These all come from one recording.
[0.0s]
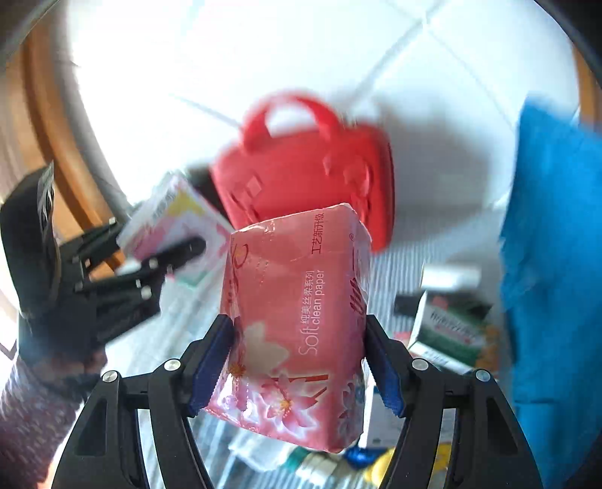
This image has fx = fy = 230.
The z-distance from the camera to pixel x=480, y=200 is 45.0 centimetres.
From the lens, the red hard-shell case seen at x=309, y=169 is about 33.3 centimetres away.
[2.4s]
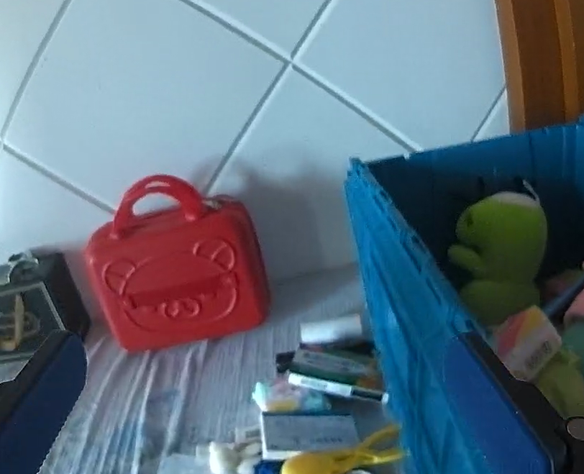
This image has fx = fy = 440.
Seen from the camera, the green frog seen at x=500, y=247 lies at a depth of 52.5 centimetres.
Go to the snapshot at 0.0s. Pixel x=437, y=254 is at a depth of 39.1 centimetres.
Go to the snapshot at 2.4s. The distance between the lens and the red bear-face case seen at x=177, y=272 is 70.3 centimetres.
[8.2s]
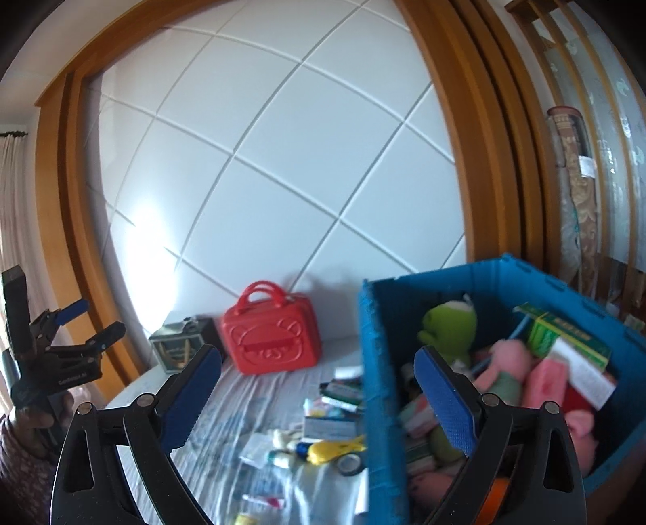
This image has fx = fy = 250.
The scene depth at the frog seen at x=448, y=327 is 47.5 centimetres.
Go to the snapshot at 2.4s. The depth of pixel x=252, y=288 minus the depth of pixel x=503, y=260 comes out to 21.3 centimetres.
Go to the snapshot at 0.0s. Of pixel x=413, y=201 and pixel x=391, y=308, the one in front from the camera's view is pixel x=391, y=308.
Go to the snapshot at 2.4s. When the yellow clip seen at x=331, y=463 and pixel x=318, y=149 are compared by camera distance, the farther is pixel x=318, y=149.
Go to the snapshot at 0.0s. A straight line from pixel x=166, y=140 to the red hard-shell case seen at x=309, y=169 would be 45.5 centimetres long.
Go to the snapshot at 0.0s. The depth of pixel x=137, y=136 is 50.1 centimetres.
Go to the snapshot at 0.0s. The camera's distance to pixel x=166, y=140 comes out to 50.8 centimetres.
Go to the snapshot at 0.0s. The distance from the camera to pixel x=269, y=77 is 37.3 centimetres.
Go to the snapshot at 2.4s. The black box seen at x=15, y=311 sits 74.8 centimetres from the camera.
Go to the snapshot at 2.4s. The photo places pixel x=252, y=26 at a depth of 73.6 centimetres.
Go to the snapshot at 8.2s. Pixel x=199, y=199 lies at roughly 77.4 centimetres from the camera.
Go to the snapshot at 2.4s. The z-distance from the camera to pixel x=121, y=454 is 55.3 centimetres.
